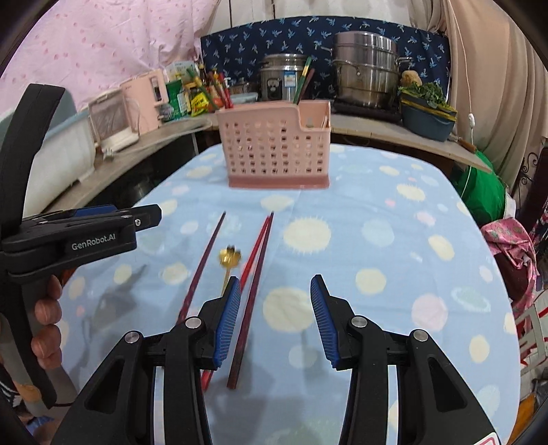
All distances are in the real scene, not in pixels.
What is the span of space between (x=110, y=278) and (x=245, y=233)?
0.717 feet

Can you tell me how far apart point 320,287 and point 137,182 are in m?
0.720

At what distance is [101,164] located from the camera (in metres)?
0.453

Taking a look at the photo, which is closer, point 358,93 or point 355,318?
point 355,318

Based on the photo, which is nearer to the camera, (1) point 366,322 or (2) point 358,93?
(1) point 366,322

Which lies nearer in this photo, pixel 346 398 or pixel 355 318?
pixel 355 318

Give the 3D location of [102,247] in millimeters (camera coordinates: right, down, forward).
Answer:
(-100, 10, 92)

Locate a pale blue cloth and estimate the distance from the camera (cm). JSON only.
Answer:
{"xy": [376, 219], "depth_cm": 28.8}

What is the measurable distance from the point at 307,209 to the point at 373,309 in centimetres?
17.8

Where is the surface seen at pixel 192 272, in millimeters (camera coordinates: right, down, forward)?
(-102, 52, 243)

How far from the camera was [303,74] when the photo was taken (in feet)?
0.934

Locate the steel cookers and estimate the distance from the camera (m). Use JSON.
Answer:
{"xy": [366, 71], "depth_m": 0.560}

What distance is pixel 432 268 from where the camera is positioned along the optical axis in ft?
0.695

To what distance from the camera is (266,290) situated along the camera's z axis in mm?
220

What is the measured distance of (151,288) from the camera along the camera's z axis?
0.741 feet

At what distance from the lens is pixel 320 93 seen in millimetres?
1019

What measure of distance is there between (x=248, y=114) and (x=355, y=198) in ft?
0.719

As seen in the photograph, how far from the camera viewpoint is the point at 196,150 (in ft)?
2.432

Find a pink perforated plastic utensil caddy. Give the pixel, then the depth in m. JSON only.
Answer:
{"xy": [274, 150], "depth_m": 0.328}

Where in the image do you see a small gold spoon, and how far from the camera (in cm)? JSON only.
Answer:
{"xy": [230, 257], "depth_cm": 24.9}

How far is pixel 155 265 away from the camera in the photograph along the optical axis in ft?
0.830
